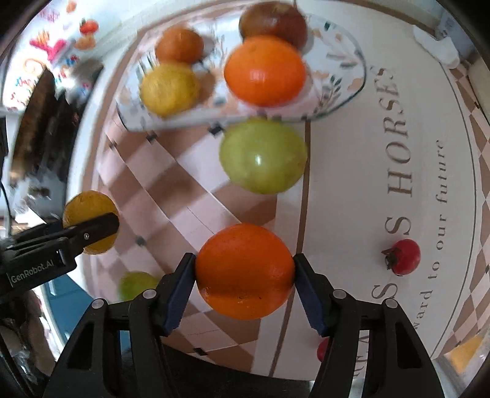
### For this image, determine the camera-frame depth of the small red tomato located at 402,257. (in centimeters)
It's roughly 10.0 cm from the lens.

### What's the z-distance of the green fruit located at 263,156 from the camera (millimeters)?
105 mm.

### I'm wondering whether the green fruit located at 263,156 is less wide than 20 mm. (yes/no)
no

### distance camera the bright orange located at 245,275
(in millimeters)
The bright orange located at 245,275 sits about 86 mm away.

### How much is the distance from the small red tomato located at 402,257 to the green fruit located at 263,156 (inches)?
About 4.9 in.

